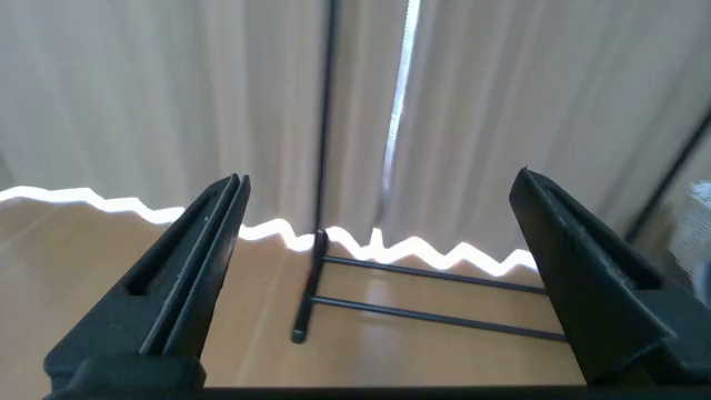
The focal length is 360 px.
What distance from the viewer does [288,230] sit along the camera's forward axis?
1227mm

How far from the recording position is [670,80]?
83.9cm

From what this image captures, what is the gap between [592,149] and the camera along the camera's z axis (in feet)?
3.194

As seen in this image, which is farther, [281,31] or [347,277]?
[347,277]

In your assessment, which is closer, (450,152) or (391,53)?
(391,53)

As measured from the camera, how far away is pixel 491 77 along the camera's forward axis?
0.866 m

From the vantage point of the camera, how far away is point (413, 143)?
100.3 cm

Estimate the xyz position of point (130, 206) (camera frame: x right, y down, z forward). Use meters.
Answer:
(-0.775, 0.037, 1.291)

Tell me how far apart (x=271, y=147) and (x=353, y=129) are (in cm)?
24.7

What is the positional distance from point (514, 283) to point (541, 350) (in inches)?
8.93

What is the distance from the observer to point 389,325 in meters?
0.971

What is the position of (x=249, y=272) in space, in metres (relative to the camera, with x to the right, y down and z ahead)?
(-0.300, 0.228, 1.088)

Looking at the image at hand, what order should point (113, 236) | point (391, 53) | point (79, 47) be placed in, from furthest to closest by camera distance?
1. point (113, 236)
2. point (79, 47)
3. point (391, 53)

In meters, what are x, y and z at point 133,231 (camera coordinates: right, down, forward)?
(-0.714, 0.119, 1.206)

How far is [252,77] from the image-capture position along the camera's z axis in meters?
0.929

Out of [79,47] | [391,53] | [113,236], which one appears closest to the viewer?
[391,53]

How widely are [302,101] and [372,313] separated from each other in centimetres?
59.9

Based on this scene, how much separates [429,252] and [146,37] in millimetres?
1008

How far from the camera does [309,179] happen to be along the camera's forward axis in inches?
43.22

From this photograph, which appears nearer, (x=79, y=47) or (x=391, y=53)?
(x=391, y=53)

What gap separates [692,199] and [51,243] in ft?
5.604

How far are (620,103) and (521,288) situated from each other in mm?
565

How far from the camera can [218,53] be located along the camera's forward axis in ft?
3.124
